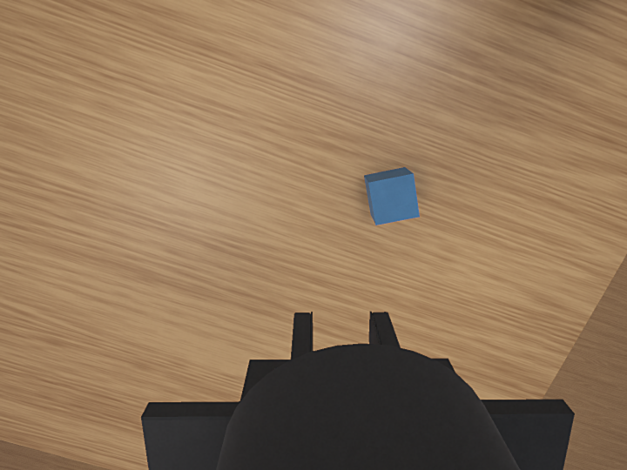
Input: Estimate how far from the lens the surface at [46, 430] is. Tell me briefly.
Output: The surface at [46, 430] sits about 0.568 metres away.
Input: Estimate how far from the lens the surface at [206, 81] is. Tell me briefly.
Output: The surface at [206, 81] sits about 0.446 metres away.
Input: Estimate how far from the lens the cube near [392, 196] is. Tell me briefly.
Output: The cube near [392, 196] sits about 0.435 metres away.
Input: Estimate how far from the lens the surface at [123, 132] is. Tell me briefly.
Output: The surface at [123, 132] sits about 0.461 metres away.
Input: Estimate how far from the lens the surface at [594, 349] is. Tell me briefly.
Output: The surface at [594, 349] sits about 1.442 metres away.
Input: Estimate how far from the lens the surface at [131, 419] is. Tell me briefly.
Output: The surface at [131, 419] sits about 0.563 metres away.
